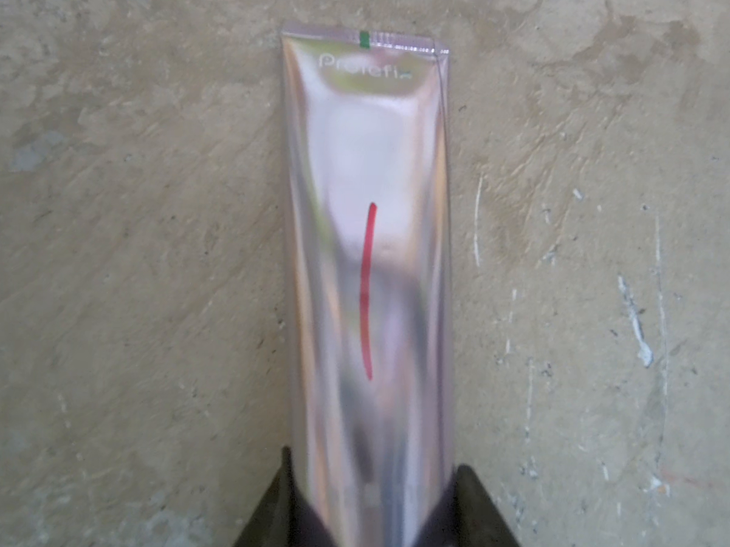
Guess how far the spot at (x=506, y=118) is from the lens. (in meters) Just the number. 0.135
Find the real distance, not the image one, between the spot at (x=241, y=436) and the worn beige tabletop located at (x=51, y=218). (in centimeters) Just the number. 7.5
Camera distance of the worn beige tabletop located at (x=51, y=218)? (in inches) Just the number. 4.4
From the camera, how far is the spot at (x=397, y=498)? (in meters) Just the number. 0.077
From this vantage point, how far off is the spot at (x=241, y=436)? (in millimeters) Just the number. 107
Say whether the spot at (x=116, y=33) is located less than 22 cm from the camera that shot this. Yes
